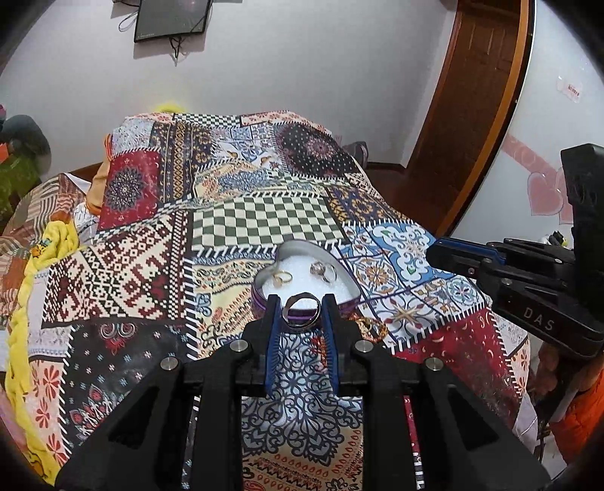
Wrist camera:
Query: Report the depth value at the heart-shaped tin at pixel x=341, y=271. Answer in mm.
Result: Estimated at 235 mm.
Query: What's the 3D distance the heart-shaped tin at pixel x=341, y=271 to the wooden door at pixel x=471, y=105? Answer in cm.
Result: Looks like 198.6 cm.
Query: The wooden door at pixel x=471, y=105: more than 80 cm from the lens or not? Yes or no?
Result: Yes
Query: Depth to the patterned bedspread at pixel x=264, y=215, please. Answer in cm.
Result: Its depth is about 32.1 cm.
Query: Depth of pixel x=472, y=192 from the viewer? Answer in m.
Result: Pixel x=472, y=192 sits about 0.972 m away.
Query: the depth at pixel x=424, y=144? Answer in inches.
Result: Maybe 70.7 in.
